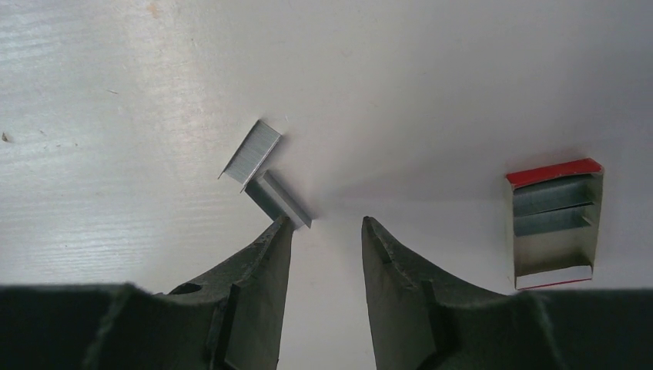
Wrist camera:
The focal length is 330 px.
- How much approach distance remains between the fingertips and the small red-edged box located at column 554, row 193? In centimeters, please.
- About 1.1 centimetres, forward only.
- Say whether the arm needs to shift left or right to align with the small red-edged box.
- For the small red-edged box, it's right.
